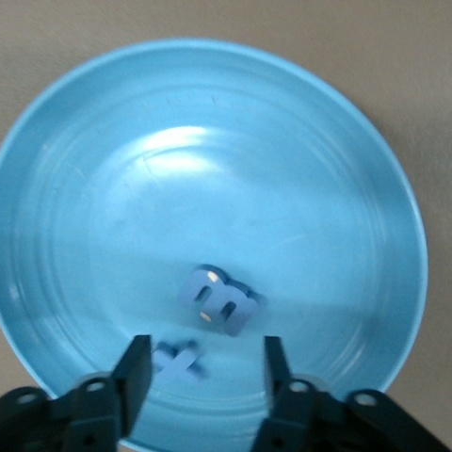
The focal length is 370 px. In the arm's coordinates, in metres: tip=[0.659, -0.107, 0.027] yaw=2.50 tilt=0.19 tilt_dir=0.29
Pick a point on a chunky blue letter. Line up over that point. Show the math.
Chunky blue letter: pixel (218, 299)
Where the gripper would land: (215, 336)
Offset right in the image ≈ 0.004 m
Offset up in the image ≈ 0.024 m
Image right, in the arm's axes = (cos(yaw), sin(yaw)) = (cos(2.50), sin(2.50)) = (-0.801, 0.598)
Image up, in the arm's axes = (-sin(yaw), cos(yaw)) = (-0.598, -0.801)
Move = offset right · image right + offset up · image up = 0.004 · (-0.801, 0.598) + 0.024 · (-0.598, -0.801) = (-0.018, -0.017) m
Target = tip + move = (0.659, -0.107) + (-0.018, -0.017) = (0.641, -0.124) m
Length of the move = √((-0.018)² + (-0.017)²) = 0.025 m
Lined up before the move (within 0.02 m)? 0.025 ≥ 0.02, so no
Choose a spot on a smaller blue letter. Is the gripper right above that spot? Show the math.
Smaller blue letter: pixel (178, 358)
Where the gripper would land: (215, 336)
Offset right in the image ≈ -0.020 m
Offset up in the image ≈ -0.012 m
Image right, in the arm's axes = (cos(yaw), sin(yaw)) = (cos(2.50), sin(2.50)) = (-0.801, 0.598)
Image up, in the arm's axes = (-sin(yaw), cos(yaw)) = (-0.598, -0.801)
Move = offset right · image right + offset up · image up = -0.020 · (-0.801, 0.598) + (-0.012) · (-0.598, -0.801) = (0.023, -0.002) m
Target = tip + move = (0.659, -0.107) + (0.023, -0.002) = (0.682, -0.109) m
Length of the move = √(0.023² + (-0.002)²) = 0.023 m
Lined up (within 0.02 m)? 0.023 ≥ 0.02, so no
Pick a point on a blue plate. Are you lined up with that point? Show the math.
Blue plate: pixel (94, 169)
Where the gripper would land: (215, 336)
Offset right in the image ≈ -0.055 m
Offset up in the image ≈ 0.087 m
Image right, in the arm's axes = (cos(yaw), sin(yaw)) = (cos(2.50), sin(2.50)) = (-0.801, 0.598)
Image up, in the arm's axes = (-sin(yaw), cos(yaw)) = (-0.598, -0.801)
Move = offset right · image right + offset up · image up = -0.055 · (-0.801, 0.598) + 0.087 · (-0.598, -0.801) = (-0.008, -0.103) m
Target = tip + move = (0.659, -0.107) + (-0.008, -0.103) = (0.651, -0.210) m
Length of the move = √((-0.008)² + (-0.103)²) = 0.103 m
Lined up (within 0.02 m)? 0.103 ≥ 0.02, so no
